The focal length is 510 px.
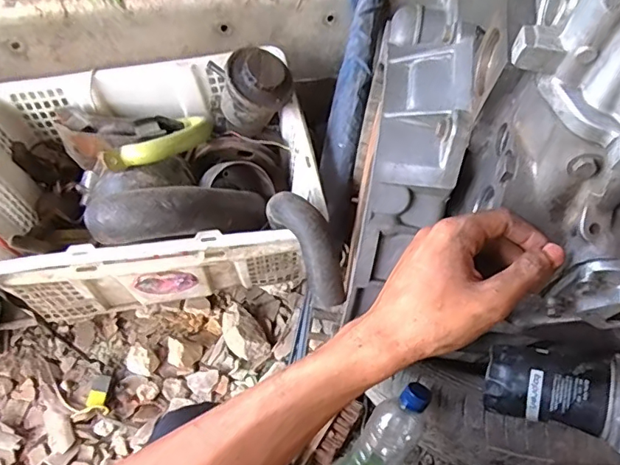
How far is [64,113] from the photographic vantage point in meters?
0.87

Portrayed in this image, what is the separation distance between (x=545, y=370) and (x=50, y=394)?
0.73 meters

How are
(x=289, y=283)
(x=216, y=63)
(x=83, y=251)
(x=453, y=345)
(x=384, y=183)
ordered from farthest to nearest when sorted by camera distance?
(x=289, y=283), (x=216, y=63), (x=83, y=251), (x=384, y=183), (x=453, y=345)

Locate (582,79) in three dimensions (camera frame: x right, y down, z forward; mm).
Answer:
(173, -95, 325)

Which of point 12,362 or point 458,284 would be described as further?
point 12,362

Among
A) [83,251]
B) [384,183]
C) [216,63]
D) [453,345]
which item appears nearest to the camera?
[453,345]

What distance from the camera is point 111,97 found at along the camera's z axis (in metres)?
0.84

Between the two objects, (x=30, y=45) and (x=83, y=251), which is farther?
(x=30, y=45)

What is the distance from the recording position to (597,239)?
35.9 centimetres

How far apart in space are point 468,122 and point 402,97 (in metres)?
0.07

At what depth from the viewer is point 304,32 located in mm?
897

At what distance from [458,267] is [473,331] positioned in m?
0.04

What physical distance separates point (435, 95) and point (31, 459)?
74.8 cm

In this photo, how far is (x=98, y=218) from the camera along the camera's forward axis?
2.069 ft

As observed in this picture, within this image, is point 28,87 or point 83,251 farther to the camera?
point 28,87

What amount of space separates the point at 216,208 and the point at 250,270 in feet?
0.41

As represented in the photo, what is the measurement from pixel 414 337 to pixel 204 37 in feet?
2.38

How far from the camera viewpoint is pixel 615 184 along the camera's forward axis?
0.33 metres

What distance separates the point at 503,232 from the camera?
1.075 ft

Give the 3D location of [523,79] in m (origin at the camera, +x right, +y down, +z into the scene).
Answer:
(0.153, -0.107, 0.368)

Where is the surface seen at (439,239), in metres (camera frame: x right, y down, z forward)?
(0.081, 0.006, 0.315)

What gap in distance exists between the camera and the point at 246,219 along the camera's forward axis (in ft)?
2.40

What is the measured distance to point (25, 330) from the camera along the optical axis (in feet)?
2.75
